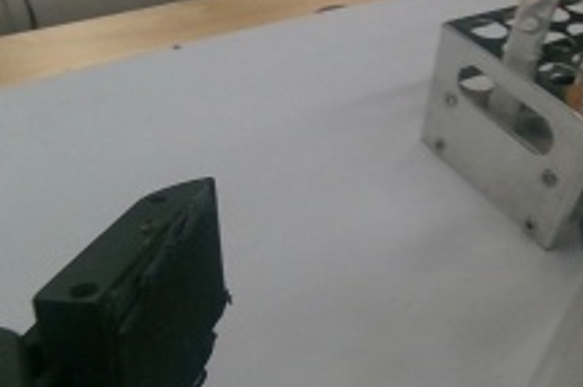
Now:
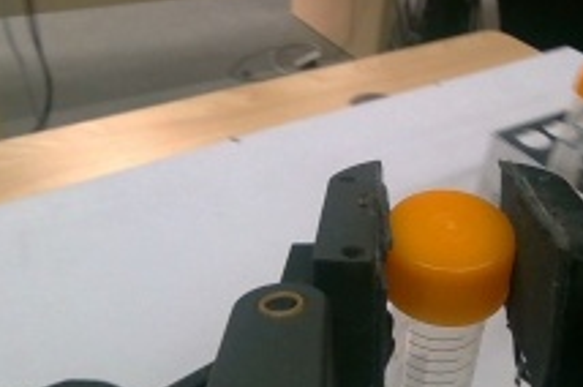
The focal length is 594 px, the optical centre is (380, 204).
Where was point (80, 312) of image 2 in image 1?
out of view
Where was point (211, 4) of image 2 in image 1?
out of view
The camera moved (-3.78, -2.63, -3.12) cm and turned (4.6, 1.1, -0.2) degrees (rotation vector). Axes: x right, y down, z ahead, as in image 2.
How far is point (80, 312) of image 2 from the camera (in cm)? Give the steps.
Same point in image 1: out of view, so can't triangulate
Depth by eye ≈ 29.0 cm
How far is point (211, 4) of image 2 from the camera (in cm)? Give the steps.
Same point in image 1: out of view, so can't triangulate
Depth by eye ≈ 235.3 cm
